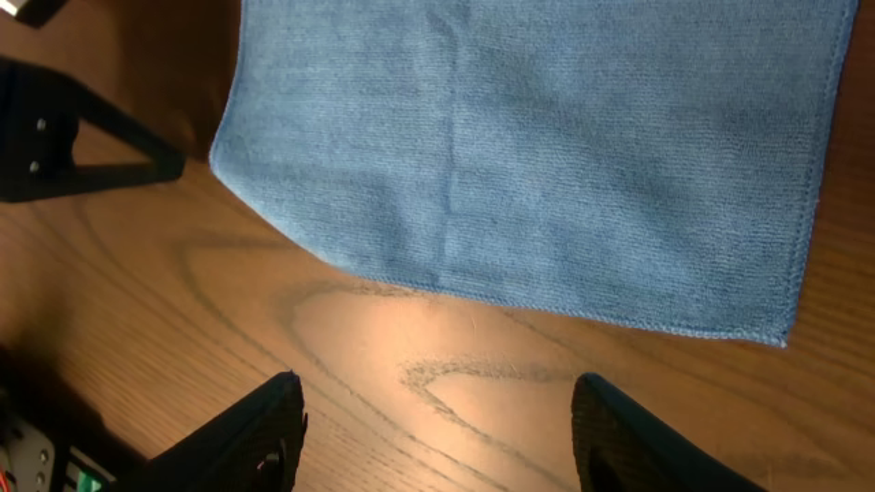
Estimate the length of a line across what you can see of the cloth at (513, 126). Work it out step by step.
Real span ~ 30.1 cm
Endpoints: (234, 83), (820, 175)
Span in pixels = sqrt((820 - 234)**2 + (175 - 83)**2) = 593 px
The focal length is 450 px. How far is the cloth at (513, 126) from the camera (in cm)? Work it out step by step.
Depth = focal length * real span / span in pixels = 450 * 30.1 / 593 = 22.8 cm
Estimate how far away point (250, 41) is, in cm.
26.7
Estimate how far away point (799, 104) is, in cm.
17.3
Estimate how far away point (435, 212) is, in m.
0.231
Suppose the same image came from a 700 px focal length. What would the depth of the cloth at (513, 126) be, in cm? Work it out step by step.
Depth = focal length * real span / span in pixels = 700 * 30.1 / 593 = 35.5 cm
